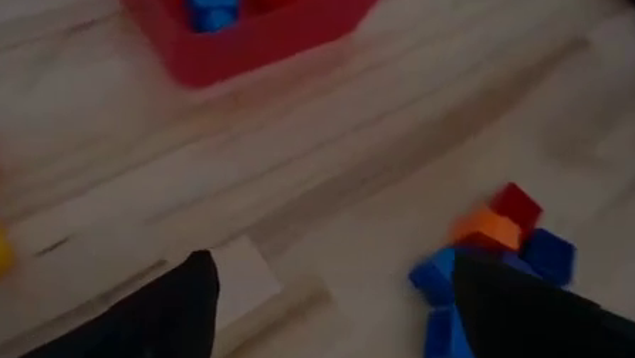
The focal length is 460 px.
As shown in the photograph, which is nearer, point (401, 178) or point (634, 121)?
point (401, 178)

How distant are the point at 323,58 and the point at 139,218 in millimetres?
191

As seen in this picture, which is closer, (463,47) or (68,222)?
(68,222)

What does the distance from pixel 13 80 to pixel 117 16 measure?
0.282ft

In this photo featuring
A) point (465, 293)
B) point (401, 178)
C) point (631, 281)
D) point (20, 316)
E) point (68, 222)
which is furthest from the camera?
point (631, 281)

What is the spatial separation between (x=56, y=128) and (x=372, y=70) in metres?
0.241

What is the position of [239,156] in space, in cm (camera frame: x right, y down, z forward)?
(-5.4, -1.5, 31.6)

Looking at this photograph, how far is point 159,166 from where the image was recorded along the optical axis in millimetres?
295

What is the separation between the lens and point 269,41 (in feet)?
1.046

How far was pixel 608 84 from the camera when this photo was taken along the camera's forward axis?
1.550ft

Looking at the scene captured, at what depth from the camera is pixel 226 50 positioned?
0.971 feet

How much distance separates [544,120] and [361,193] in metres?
0.206

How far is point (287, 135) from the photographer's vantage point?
1.097 ft

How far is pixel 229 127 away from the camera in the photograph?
0.323m

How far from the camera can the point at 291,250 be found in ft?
0.982

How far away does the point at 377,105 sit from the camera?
371 millimetres

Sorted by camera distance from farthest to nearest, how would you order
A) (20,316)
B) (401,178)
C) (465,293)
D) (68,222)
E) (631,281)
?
(631,281), (401,178), (68,222), (20,316), (465,293)

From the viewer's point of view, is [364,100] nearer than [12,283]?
No

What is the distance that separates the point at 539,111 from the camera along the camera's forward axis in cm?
42.6

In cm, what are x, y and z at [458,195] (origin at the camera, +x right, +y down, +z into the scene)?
(10.8, 1.3, 36.0)

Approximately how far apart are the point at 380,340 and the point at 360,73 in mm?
209

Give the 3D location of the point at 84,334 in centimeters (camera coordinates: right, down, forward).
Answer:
(-3.2, 2.2, 6.2)

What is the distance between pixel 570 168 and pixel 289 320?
0.287 meters
